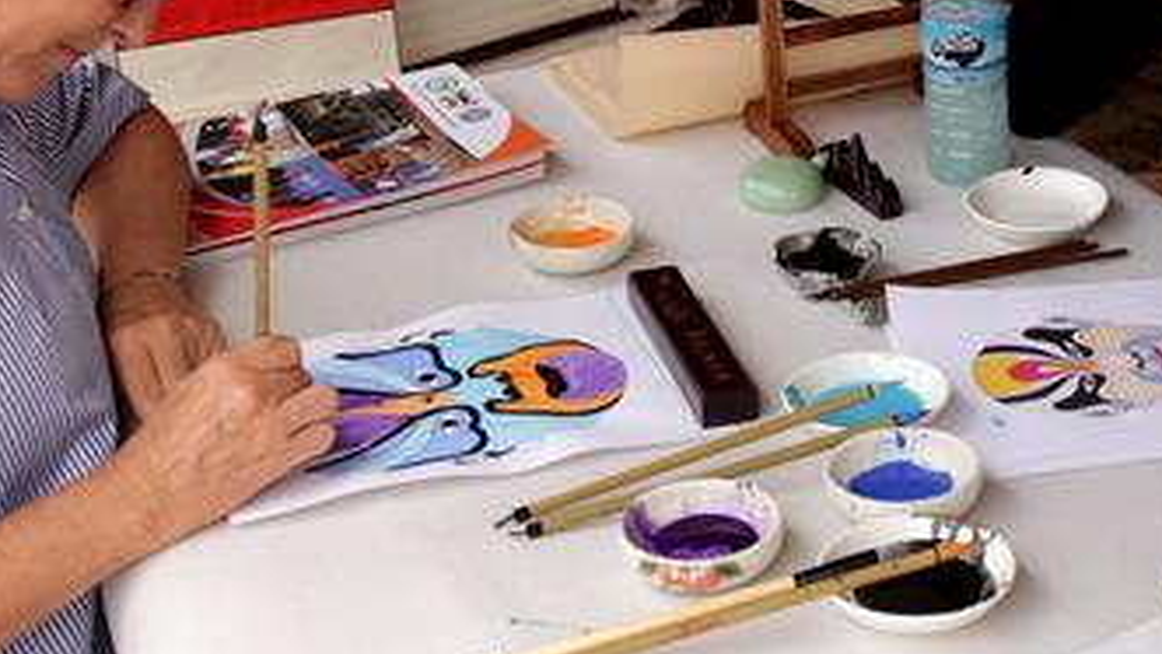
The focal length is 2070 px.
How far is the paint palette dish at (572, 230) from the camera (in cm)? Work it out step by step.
Endpoints: (509, 237), (635, 230)
Physical size: about 10.6 cm
Apparent size = sqrt((635 - 509)^2 + (237 - 230)^2) = 126 px
Distance = focal length * physical size / apparent size = 2070 * 10.6 / 126 = 174.1 cm
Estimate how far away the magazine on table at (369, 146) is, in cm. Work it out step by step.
Endpoints: (194, 215), (545, 136)
Physical size: about 33.4 cm
Apparent size = sqrt((545 - 194)^2 + (215 - 136)^2) = 360 px
Distance = focal length * physical size / apparent size = 2070 * 33.4 / 360 = 192.1 cm
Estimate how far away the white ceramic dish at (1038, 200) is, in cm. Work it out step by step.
Endpoints: (968, 210), (1111, 197)
Physical size: about 12.7 cm
Apparent size = sqrt((1111 - 968)^2 + (210 - 197)^2) = 144 px
Distance = focal length * physical size / apparent size = 2070 * 12.7 / 144 = 182.6 cm
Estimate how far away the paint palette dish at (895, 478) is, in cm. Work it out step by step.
Endpoints: (825, 473), (983, 473)
Physical size: about 10.6 cm
Apparent size = 983 - 825 = 158 px
Distance = focal length * physical size / apparent size = 2070 * 10.6 / 158 = 138.9 cm
